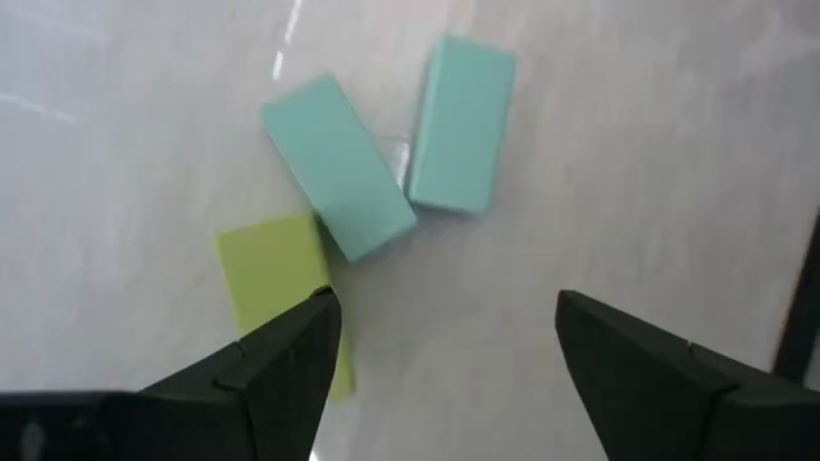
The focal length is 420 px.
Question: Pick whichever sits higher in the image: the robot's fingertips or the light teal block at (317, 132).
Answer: The light teal block at (317, 132).

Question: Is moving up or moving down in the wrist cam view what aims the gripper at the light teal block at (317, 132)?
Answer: up

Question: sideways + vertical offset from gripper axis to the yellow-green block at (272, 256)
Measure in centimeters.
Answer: 5.3 to the left, 0.6 up

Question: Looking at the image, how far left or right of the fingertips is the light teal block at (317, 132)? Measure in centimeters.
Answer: 4.3 to the left

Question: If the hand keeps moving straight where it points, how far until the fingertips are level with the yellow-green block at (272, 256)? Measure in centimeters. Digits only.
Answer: 2.0

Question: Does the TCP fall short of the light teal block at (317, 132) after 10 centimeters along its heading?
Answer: No.

